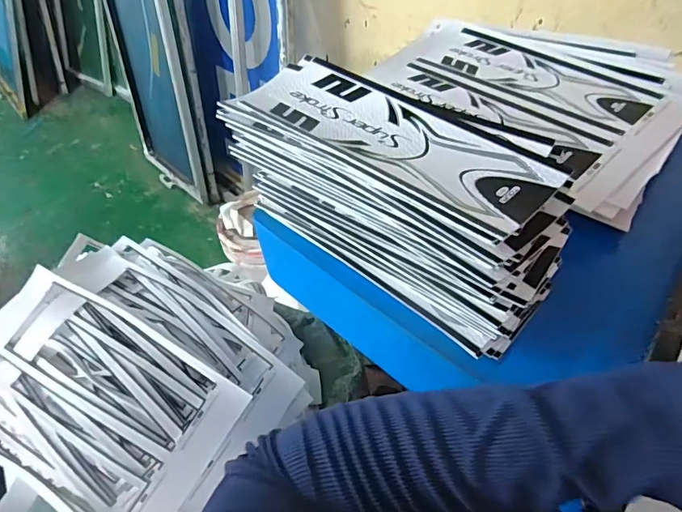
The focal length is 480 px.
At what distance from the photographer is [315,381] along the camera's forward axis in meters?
0.834

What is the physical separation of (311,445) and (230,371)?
17.20 inches

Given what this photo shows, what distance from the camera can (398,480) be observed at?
9.76 inches

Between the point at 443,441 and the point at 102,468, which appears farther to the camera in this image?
the point at 102,468

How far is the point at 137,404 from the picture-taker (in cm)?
62.0

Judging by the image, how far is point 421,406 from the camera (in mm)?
261

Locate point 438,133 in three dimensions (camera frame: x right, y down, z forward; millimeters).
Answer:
(78, -99, 383)

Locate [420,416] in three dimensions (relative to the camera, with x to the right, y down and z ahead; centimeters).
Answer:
(4.3, 8.6, 25.6)

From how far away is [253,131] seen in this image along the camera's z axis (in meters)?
0.418

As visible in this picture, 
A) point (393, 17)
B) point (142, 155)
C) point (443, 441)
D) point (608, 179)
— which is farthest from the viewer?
point (142, 155)

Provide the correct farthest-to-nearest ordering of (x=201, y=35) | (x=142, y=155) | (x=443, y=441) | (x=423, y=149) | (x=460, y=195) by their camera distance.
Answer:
1. (x=142, y=155)
2. (x=201, y=35)
3. (x=423, y=149)
4. (x=460, y=195)
5. (x=443, y=441)

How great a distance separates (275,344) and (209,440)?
0.184m

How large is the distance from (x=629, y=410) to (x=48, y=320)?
0.688 m

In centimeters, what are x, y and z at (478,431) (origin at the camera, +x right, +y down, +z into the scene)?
(6.7, 8.5, 23.1)

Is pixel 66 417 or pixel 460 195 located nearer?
pixel 460 195

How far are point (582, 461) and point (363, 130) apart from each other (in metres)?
0.287

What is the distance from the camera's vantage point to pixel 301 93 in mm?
443

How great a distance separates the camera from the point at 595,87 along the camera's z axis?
54.7 centimetres

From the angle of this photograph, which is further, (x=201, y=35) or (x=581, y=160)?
(x=201, y=35)

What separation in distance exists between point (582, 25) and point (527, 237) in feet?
3.177

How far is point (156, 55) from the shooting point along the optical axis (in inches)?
76.93

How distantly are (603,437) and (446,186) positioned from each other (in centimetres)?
19.3

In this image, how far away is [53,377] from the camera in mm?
621
